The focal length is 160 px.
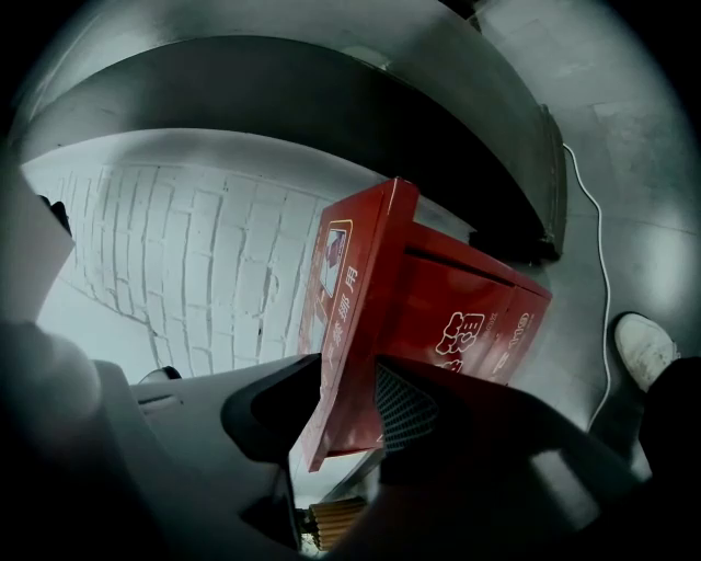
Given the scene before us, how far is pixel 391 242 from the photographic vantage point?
0.088 meters

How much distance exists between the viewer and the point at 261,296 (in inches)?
12.97

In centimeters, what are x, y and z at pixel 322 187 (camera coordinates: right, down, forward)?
(-5.6, -17.7, 29.4)

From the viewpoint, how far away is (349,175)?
0.954 ft

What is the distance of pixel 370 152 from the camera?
23.6cm

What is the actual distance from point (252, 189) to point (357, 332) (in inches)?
12.97

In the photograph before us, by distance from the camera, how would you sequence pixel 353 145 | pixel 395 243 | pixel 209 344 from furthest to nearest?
1. pixel 209 344
2. pixel 353 145
3. pixel 395 243

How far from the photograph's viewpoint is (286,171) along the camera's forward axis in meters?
0.265

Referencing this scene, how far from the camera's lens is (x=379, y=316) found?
0.096 m

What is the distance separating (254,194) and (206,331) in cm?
32.8

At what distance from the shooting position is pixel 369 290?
0.092 metres

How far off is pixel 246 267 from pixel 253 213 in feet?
0.363

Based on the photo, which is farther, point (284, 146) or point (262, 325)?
point (262, 325)

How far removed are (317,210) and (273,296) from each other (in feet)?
0.665

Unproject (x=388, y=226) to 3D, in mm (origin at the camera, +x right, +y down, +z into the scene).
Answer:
(20, -29, 86)

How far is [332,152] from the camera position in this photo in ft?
0.830

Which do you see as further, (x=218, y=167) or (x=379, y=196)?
(x=218, y=167)
